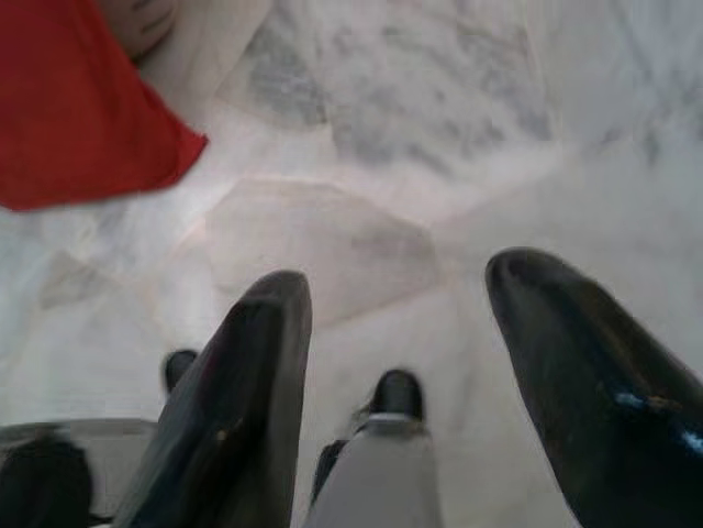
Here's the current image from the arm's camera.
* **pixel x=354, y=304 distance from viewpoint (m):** 0.66
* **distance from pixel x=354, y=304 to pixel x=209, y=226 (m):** 0.26
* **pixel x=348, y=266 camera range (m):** 0.67
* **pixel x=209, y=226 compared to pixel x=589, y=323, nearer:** pixel x=589, y=323
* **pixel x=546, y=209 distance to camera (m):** 0.64
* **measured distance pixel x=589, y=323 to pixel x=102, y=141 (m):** 0.68
